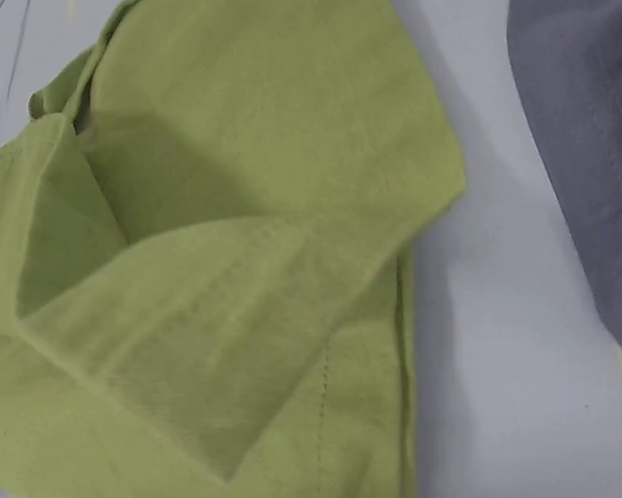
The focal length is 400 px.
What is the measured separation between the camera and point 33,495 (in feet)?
0.514

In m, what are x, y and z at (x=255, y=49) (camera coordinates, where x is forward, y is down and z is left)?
(0.140, -0.071, 0.018)

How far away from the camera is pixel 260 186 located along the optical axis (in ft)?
0.433

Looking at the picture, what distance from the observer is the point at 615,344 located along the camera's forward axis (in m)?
0.077

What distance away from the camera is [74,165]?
0.510 ft

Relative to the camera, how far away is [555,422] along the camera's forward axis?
3.12 inches

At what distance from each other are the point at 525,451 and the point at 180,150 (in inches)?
5.95

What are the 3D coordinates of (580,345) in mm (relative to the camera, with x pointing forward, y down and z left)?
(81, 18, -62)

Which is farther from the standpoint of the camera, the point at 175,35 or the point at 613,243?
the point at 175,35

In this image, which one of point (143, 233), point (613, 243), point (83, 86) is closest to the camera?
point (613, 243)

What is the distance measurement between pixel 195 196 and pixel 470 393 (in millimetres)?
113

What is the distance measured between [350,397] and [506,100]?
88mm

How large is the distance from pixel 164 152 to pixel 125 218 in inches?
1.33

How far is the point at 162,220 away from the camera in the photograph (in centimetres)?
15.5

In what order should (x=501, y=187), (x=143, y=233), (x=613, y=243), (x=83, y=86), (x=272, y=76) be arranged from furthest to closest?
(x=83, y=86) → (x=143, y=233) → (x=272, y=76) → (x=501, y=187) → (x=613, y=243)

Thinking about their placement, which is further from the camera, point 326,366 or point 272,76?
point 272,76

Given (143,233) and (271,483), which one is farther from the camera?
(143,233)

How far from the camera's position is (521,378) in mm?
86

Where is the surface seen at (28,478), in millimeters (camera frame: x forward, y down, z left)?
(158, 115, 153)

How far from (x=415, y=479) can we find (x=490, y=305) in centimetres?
4.7

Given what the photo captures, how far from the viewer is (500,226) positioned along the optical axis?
9.7cm

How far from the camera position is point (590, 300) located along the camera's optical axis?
0.269 feet

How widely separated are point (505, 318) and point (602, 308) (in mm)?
22
